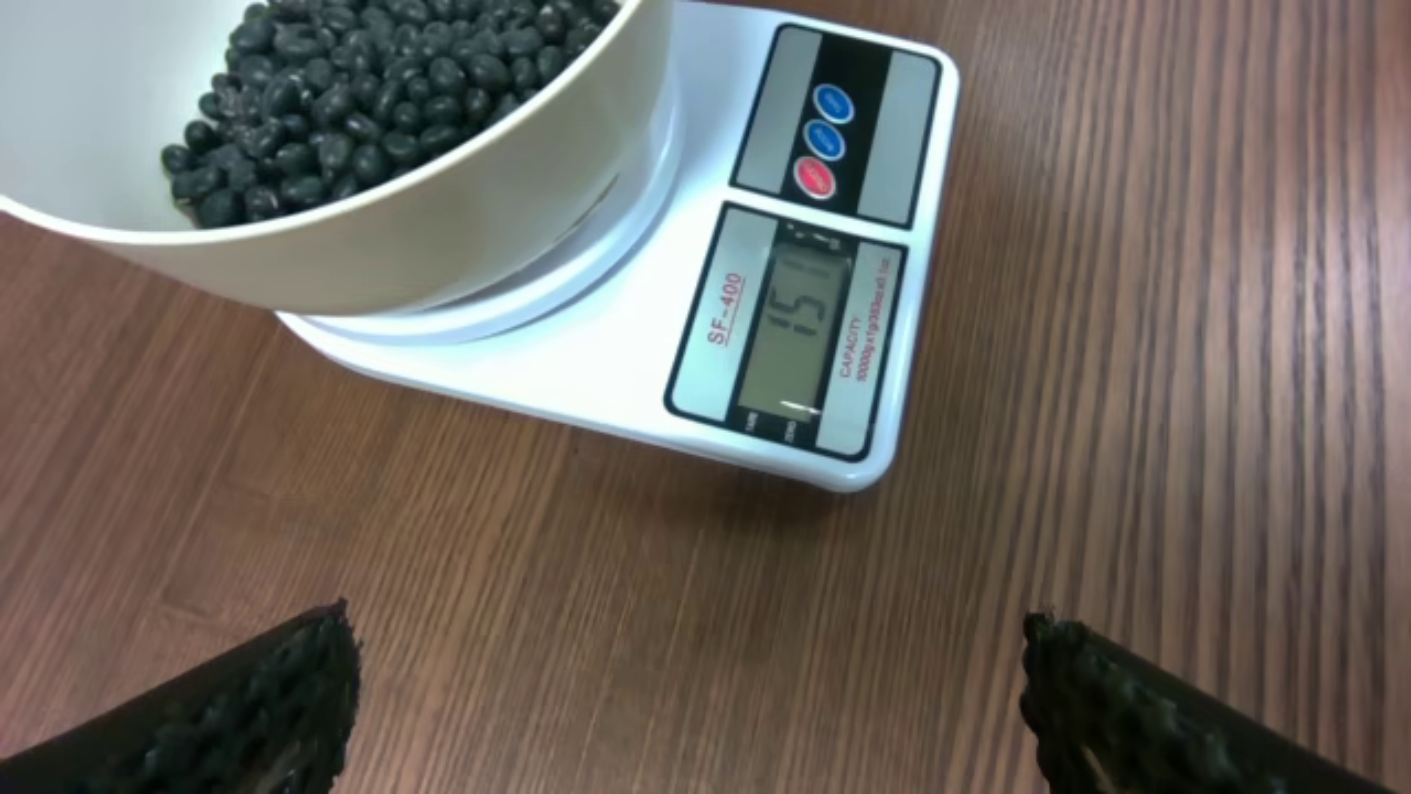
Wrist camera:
I'm trying to figure out the layout here. Is the display on the left or the right of the bowl at pixel 111,65 in the photo?

right

In this photo, which way must the bowl at pixel 111,65 travel vertically to reach the display: up or down?

down

At a 3 centimeters opening, is the display narrow enough for the gripper fingers? Yes or no?

yes

